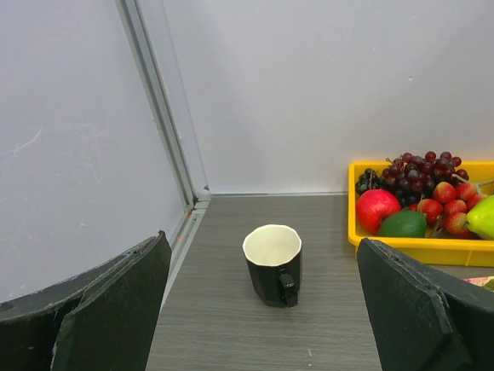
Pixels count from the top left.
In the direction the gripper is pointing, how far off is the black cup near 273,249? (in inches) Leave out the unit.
7.7
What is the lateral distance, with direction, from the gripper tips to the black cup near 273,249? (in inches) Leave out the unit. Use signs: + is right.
+0.2
